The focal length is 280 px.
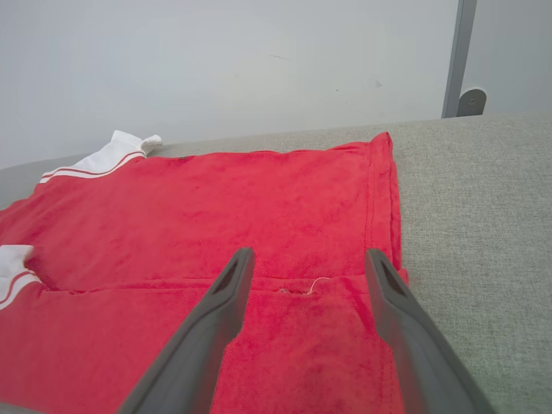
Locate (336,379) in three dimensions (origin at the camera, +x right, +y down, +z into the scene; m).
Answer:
(0.031, 0.089, 0.137)

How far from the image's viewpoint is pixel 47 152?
0.732m

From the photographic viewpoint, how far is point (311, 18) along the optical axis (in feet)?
1.322

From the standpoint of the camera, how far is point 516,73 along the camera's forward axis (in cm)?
41.2

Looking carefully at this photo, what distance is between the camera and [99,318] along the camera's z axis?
206mm

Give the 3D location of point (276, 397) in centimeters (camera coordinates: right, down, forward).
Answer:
(0.0, 9.8, 13.9)

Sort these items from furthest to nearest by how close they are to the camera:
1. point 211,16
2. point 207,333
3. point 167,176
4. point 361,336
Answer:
point 211,16
point 167,176
point 361,336
point 207,333

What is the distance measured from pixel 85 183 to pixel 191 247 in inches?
8.24

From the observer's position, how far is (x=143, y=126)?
61.0 cm

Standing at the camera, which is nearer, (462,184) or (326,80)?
(462,184)

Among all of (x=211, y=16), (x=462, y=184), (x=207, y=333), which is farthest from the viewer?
(x=211, y=16)

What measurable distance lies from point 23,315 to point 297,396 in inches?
9.06

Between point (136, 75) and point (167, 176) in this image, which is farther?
point (136, 75)

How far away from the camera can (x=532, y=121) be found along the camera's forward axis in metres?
0.232

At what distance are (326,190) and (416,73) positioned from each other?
0.305 meters

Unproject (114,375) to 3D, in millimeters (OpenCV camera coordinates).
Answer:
(-100, 105, 177)

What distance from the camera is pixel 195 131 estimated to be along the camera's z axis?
589 millimetres

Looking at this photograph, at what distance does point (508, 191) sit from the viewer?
7.30 inches

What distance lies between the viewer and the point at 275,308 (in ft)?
0.562

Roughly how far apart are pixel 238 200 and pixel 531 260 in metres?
0.216

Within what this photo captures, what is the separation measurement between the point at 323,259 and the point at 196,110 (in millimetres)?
459

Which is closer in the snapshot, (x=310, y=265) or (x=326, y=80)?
(x=310, y=265)

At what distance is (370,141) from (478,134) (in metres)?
0.094
